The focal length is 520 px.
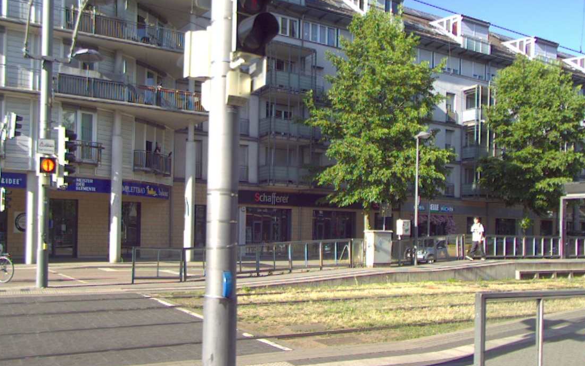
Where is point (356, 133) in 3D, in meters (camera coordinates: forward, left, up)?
(33.02, -3.82, 2.85)

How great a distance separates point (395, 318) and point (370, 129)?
19.4m

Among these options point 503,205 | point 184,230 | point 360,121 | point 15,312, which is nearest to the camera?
point 15,312

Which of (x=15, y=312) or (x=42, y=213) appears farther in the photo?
(x=42, y=213)

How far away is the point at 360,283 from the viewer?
49.0ft

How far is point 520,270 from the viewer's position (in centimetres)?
1886

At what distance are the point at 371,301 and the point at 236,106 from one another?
339 inches

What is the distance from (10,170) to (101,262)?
6683mm

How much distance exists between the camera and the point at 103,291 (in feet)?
38.3

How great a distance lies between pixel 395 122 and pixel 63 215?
18041 mm

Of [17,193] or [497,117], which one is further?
[497,117]

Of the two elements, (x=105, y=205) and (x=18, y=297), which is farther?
(x=105, y=205)

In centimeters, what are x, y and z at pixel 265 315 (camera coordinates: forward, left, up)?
(903, 48, -223)

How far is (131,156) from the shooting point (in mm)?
25468

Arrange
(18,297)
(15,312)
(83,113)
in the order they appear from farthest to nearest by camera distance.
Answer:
(83,113)
(18,297)
(15,312)

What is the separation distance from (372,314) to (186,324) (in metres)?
3.42

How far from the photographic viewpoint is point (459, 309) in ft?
35.1

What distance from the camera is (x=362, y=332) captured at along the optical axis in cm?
797

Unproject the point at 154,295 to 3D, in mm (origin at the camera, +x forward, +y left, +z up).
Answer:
(11462, 3127, -2433)

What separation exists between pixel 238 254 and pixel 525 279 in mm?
17283

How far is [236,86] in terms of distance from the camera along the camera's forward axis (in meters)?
4.00

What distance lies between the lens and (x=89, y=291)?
11657mm

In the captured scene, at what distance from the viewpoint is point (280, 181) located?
1269 inches
